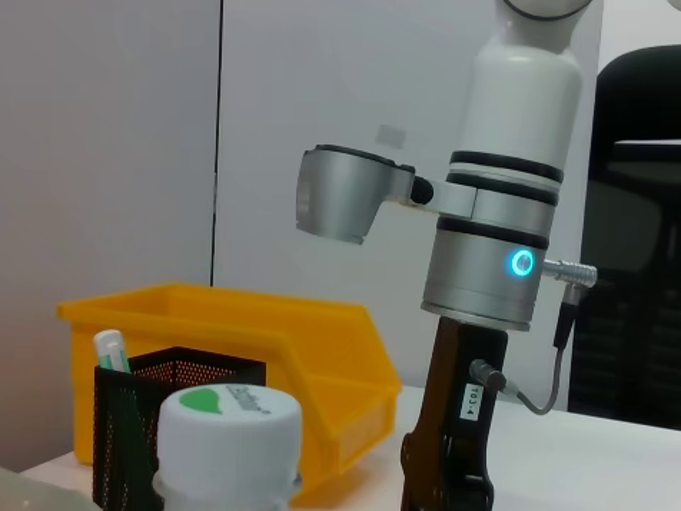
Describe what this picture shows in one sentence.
A robot arm with a dark gripper reaches down to a white table, beside a yellow bin, a black mesh holder and a white-lidded container.
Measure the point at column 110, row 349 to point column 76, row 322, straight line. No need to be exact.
13 cm
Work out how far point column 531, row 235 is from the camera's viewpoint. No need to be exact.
42 cm
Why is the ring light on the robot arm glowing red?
The ring light is glowing blue, not red.
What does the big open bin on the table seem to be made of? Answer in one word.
Plastic
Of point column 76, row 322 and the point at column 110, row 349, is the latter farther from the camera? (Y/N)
N
